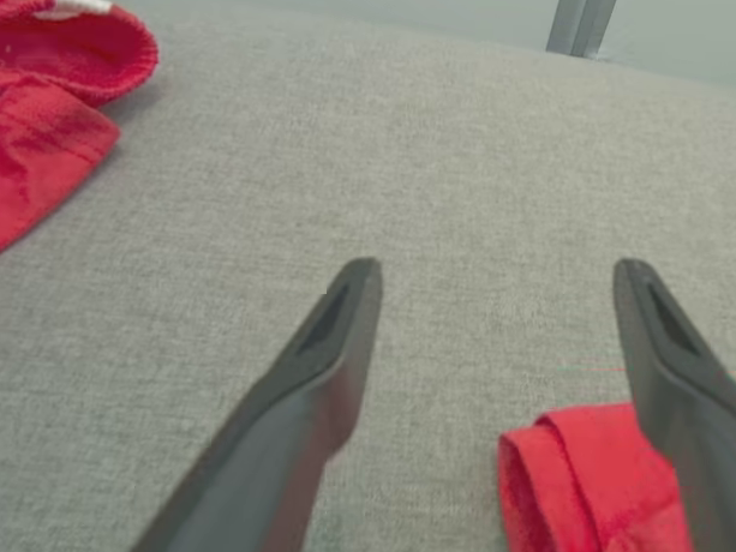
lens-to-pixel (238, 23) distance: 32.9cm
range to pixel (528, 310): 20.2cm
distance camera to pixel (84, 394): 17.7cm
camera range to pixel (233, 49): 30.7cm
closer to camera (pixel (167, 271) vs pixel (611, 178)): pixel (167, 271)
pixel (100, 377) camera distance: 18.0cm
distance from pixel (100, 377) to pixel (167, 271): 4.0cm
